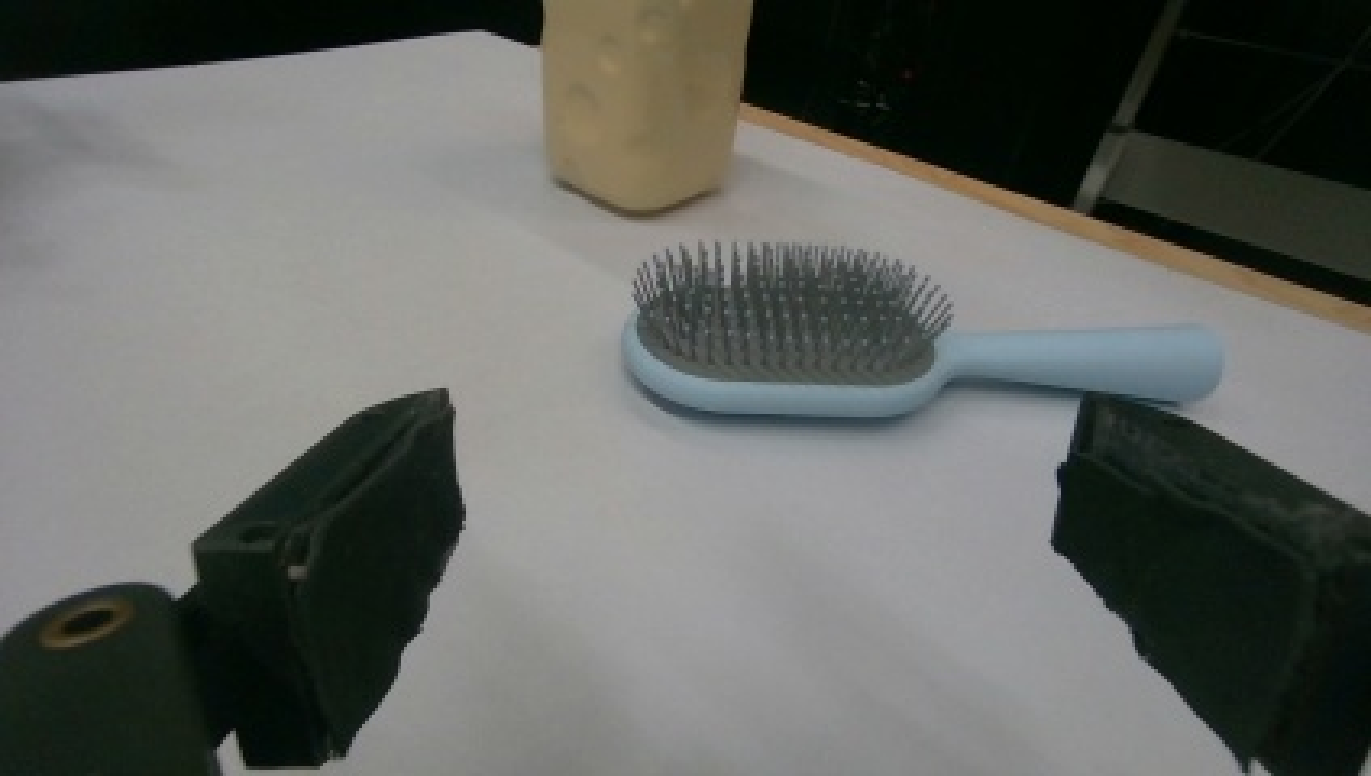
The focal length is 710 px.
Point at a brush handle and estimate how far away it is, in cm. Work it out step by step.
Location: (1155, 363)
Edges: (939, 362), (1220, 362)
Span in the image = 1220 - 939 = 281 px
True span ≈ 10.9 cm
Distance = focal length * true span / span in the image = 710 * 10.9 / 281 = 27.5 cm
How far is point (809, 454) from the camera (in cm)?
23.5
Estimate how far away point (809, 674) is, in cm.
17.2
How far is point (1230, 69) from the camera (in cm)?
140.8
